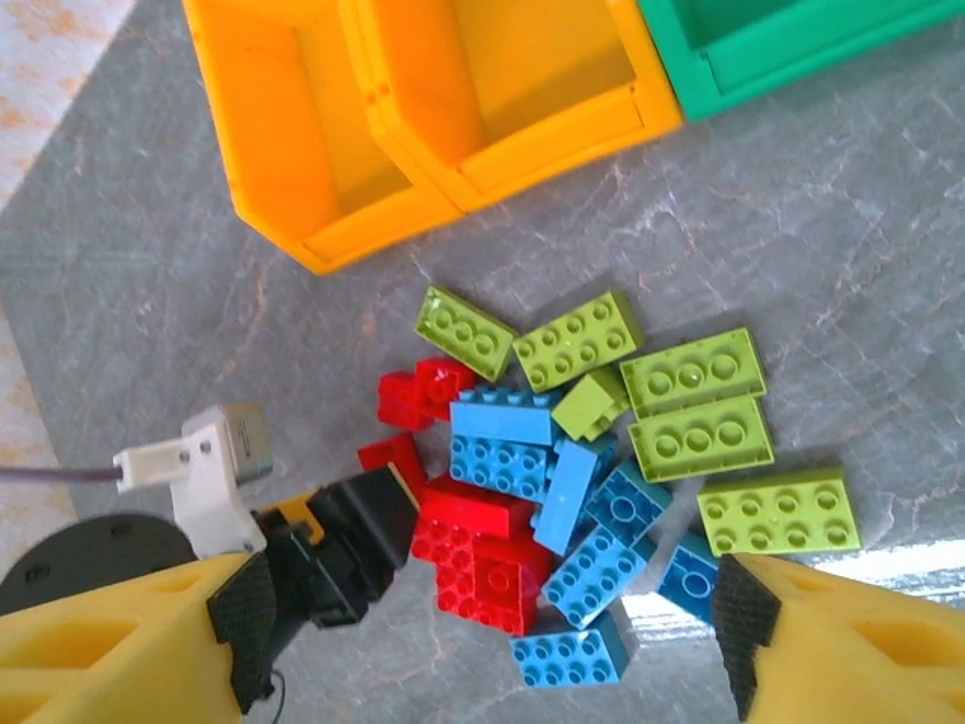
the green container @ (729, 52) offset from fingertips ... 3.7 inches to the right, 3.1 inches up, 7.4 inches forward
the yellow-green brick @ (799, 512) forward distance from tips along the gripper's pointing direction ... 5.4 inches
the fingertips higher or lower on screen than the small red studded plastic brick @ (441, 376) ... lower
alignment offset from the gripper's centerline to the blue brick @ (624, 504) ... 2.8 inches to the right, 5.2 inches down
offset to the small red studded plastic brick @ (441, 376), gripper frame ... 1.2 inches to the left, 3.7 inches down, 9.7 inches forward
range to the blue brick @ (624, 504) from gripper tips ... 9.1 inches
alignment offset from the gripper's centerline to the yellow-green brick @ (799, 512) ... 5.5 inches to the right, 4.1 inches down
